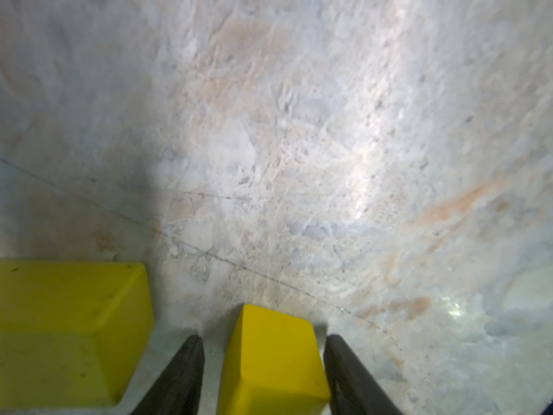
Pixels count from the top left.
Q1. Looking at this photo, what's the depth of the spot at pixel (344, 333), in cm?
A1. 10.3 centimetres

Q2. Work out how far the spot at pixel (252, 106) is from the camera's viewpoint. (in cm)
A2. 6.9 centimetres

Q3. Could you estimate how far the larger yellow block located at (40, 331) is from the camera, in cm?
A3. 5.5 centimetres

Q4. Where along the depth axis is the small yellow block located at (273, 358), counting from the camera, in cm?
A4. 7.4 centimetres

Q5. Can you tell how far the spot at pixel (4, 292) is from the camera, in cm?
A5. 6.3 centimetres

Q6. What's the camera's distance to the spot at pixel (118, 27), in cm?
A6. 5.9 centimetres

